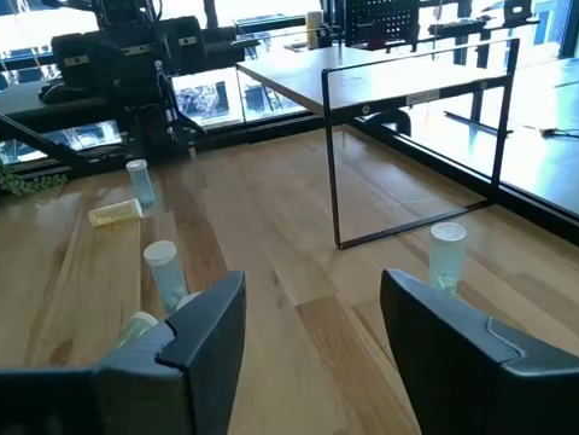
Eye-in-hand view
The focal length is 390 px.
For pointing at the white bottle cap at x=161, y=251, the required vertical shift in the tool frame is down.
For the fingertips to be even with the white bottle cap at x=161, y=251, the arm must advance 20.5 centimeters.
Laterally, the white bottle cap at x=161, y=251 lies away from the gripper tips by 11.5 centimeters left.
